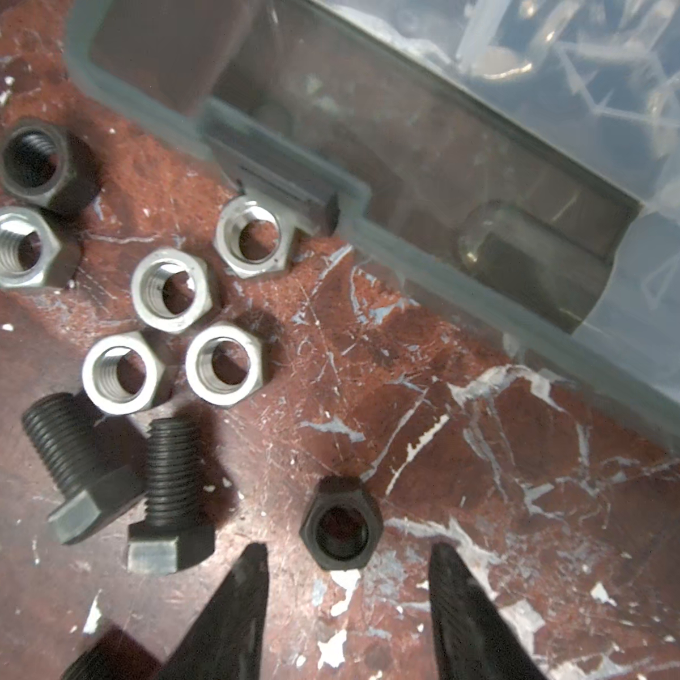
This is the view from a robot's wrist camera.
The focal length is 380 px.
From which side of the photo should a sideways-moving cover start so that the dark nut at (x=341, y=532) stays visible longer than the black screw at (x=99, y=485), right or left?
Left
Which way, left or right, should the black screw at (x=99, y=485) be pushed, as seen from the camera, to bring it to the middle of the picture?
Right
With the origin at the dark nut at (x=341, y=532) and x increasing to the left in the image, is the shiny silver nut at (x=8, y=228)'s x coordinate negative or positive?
Positive
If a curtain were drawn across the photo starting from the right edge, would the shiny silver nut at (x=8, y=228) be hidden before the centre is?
No
